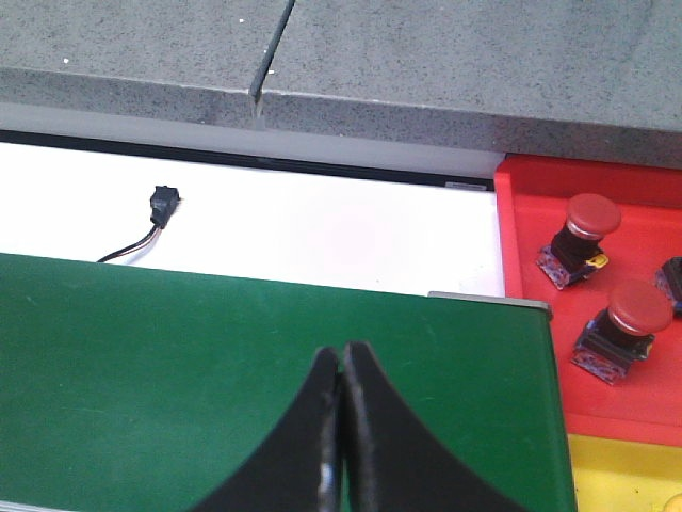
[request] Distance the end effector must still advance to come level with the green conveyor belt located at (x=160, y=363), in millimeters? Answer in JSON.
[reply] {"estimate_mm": 166}
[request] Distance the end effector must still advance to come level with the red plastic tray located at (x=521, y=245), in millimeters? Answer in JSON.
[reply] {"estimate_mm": 327}
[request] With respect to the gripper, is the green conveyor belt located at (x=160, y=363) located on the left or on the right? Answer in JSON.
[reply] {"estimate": "left"}
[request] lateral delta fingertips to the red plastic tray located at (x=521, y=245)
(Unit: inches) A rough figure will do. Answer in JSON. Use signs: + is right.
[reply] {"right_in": 6}
